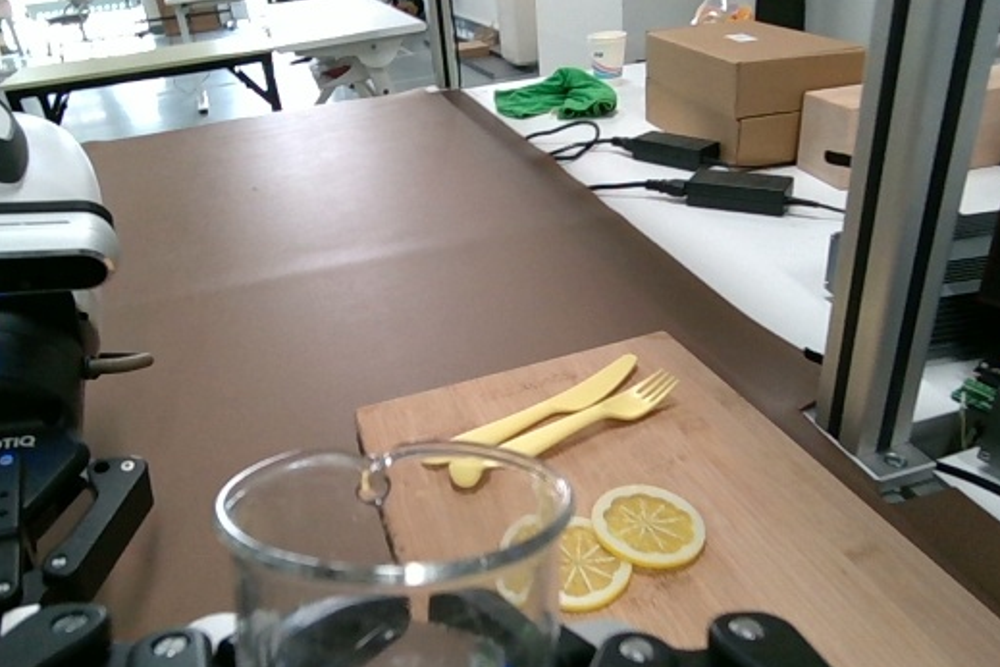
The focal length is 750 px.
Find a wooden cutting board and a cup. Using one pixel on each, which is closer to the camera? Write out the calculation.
Wooden cutting board: at (796, 550), depth ≈ 36.5 cm
Cup: at (399, 604), depth ≈ 10.4 cm
Compare the depths: 10.4 < 36.5
Closer to the camera: cup
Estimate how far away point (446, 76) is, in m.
1.446
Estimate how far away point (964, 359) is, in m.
0.526
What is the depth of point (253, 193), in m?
1.001
